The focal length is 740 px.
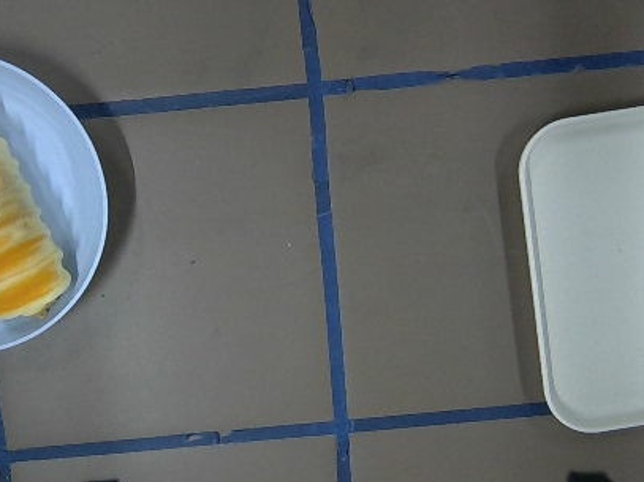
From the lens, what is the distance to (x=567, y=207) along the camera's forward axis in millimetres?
512

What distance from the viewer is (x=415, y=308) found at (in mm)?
521

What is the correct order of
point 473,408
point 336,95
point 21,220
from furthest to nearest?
1. point 473,408
2. point 336,95
3. point 21,220

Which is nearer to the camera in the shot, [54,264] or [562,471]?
[54,264]

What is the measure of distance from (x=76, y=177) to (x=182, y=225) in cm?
7.8

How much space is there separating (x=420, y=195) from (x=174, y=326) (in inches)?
7.62

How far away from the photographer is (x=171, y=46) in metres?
0.482

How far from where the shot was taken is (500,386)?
1.749 feet

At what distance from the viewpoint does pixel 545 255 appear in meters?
0.517

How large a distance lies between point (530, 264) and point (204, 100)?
0.249 metres

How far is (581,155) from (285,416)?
274 millimetres

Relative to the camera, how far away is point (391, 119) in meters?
0.498

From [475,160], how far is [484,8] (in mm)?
100

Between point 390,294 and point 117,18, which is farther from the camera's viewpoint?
point 390,294

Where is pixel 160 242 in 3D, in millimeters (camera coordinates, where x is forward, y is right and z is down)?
(504, -112, 1)

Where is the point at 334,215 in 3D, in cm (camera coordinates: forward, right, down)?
(50.7, 0.9, -1.7)

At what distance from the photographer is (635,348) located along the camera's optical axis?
532 millimetres

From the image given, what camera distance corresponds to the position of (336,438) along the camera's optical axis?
0.533 metres

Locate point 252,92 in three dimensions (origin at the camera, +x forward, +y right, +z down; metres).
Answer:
(0.490, -0.047, -0.100)

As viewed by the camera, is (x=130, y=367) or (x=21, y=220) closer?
(x=21, y=220)

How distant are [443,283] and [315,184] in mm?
114

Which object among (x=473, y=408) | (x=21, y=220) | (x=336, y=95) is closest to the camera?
(x=21, y=220)

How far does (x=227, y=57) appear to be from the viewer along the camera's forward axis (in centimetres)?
48.5
